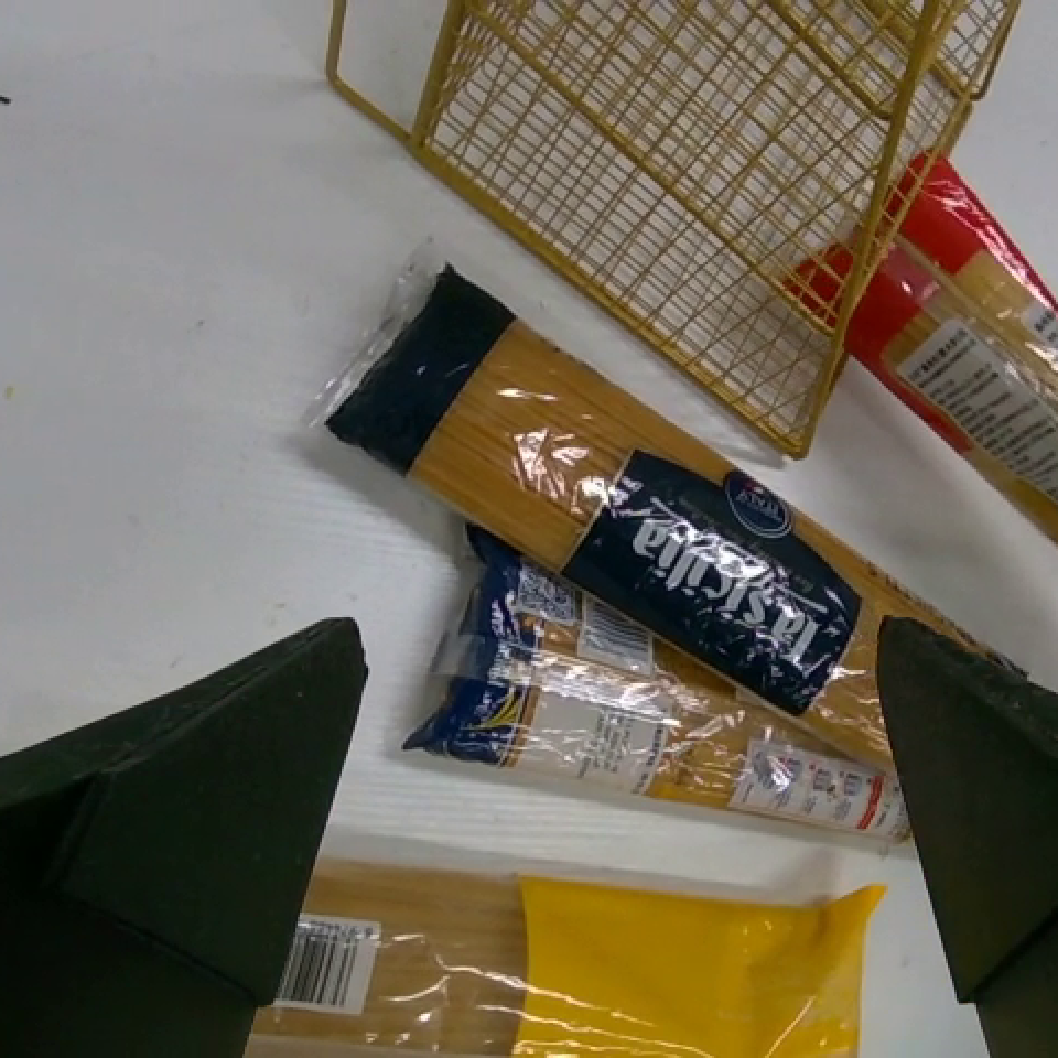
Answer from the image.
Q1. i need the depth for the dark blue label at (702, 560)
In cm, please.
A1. 30.2 cm

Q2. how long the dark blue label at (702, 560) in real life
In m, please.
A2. 0.102 m

